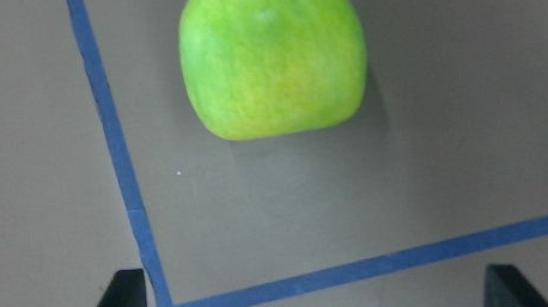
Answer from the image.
Distance and direction, both horizontal and vertical, from the gripper's aim to the green apple (cm)? Format: JSON Count right and up as positive. Answer: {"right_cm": -1.2, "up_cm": 6.8}
How far ahead of the fingertips is the green apple, measured along the gripper's pointing direction (cm)? Format: JSON Answer: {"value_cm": 7.6}
